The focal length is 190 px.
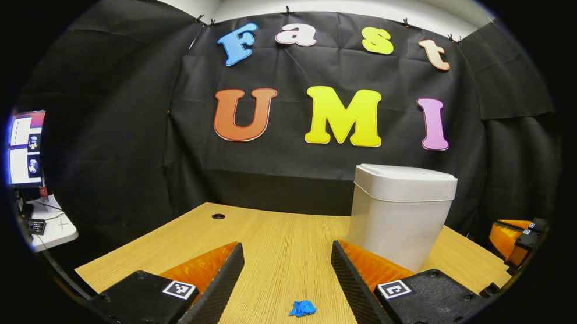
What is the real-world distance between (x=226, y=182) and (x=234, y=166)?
86 mm

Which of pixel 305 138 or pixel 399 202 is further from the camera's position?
pixel 305 138

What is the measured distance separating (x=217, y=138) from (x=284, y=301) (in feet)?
2.384

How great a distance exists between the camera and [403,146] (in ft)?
2.384

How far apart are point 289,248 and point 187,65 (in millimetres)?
1059

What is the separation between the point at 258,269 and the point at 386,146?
73.0cm

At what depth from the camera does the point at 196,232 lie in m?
0.467

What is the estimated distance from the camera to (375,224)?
26.4 cm

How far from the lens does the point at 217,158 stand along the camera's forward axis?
767 mm

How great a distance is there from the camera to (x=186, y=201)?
78.0cm

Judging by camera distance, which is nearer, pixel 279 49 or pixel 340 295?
pixel 340 295

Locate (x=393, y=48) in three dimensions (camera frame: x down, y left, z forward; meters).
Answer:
(-0.723, -0.570, 0.720)

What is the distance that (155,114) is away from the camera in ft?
2.243

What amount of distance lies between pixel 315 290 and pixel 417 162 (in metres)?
0.757

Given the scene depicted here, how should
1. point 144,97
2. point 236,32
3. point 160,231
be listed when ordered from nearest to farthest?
1. point 160,231
2. point 144,97
3. point 236,32

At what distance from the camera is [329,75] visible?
0.749 metres

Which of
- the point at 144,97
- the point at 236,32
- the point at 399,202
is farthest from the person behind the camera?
the point at 236,32

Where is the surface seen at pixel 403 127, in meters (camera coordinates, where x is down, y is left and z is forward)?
(-0.189, -0.526, 0.727)

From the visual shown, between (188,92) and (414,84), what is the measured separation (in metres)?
1.118

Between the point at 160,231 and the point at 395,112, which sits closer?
the point at 160,231

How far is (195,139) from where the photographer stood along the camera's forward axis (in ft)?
2.519

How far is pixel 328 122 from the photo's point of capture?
75.4 centimetres

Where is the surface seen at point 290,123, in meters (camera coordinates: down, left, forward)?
(-0.185, -0.007, 0.761)
